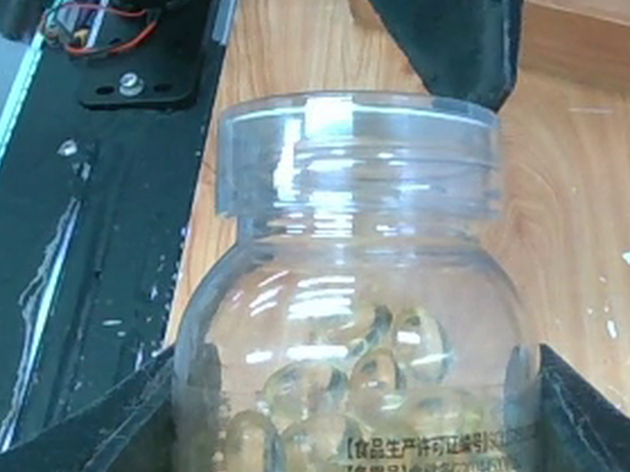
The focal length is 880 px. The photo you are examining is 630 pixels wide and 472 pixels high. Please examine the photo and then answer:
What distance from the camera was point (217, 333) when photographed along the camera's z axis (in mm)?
107

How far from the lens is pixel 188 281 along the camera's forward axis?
1.464 feet

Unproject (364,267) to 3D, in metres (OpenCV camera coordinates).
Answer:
(0.006, 0.004, 0.103)

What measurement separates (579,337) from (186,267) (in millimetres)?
197

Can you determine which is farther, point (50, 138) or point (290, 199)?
point (50, 138)

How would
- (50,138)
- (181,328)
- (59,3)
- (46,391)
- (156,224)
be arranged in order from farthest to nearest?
(59,3), (50,138), (156,224), (46,391), (181,328)

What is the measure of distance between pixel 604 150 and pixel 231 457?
0.384m

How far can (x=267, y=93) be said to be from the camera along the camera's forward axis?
51.2 centimetres

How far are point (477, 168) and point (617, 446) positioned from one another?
3.7 cm

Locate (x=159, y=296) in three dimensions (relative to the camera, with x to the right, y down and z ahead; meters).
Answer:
(-0.076, 0.030, 0.445)

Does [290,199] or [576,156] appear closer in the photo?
[290,199]

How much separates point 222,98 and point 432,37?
0.355 m

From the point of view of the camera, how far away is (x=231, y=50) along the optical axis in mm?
538

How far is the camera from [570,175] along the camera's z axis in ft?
1.441

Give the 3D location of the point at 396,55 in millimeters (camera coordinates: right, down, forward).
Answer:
(48, -105, 510)

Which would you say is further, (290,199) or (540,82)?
(540,82)

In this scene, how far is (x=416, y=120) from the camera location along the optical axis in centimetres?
10.3

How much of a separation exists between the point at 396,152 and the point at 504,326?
0.025 meters

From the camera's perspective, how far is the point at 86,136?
514mm

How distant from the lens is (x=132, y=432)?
105 mm

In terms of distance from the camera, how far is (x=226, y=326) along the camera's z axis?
4.17 inches

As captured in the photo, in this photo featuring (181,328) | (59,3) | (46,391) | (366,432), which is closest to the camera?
(366,432)

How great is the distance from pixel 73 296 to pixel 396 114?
0.376m
